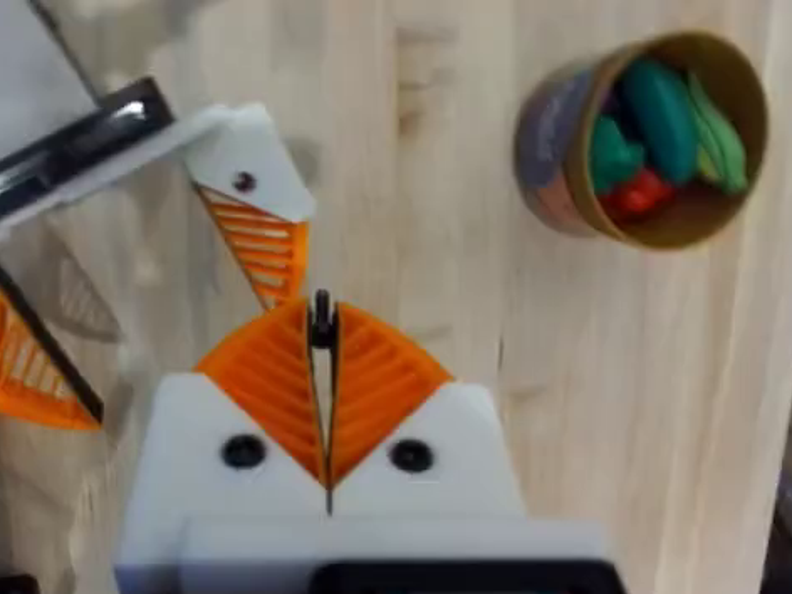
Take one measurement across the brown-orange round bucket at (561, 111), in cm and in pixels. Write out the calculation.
Real span: about 14.1 cm
Edge pixels: (619, 48), (669, 246)
Span in pixels = sqrt((669 - 619)^2 + (246 - 48)^2) = 204 px
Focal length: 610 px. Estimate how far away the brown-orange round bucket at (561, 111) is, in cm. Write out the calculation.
Depth = focal length * real span / span in pixels = 610 * 14.1 / 204 = 42.2 cm
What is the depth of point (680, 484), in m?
0.59
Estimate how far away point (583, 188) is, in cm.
39.5
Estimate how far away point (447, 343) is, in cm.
50.0
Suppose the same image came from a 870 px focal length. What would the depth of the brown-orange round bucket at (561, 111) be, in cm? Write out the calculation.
Depth = focal length * real span / span in pixels = 870 * 14.1 / 204 = 60.1 cm
